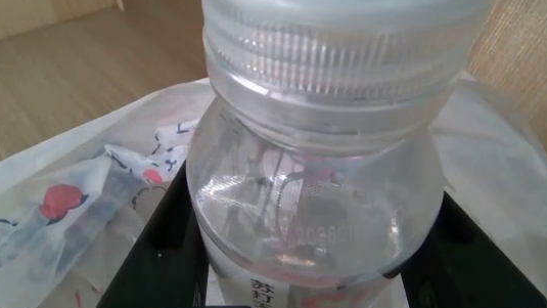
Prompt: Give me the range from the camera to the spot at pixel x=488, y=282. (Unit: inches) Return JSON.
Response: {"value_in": 2.7}

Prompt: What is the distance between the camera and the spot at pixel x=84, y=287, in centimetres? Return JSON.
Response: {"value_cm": 18.7}

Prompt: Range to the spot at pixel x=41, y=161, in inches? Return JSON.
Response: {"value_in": 7.0}

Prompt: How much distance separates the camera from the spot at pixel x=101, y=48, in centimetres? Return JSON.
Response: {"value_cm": 37.7}

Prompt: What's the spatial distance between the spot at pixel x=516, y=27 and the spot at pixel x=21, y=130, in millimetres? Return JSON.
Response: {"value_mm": 413}

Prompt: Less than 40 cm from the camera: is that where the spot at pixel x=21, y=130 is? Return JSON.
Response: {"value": true}

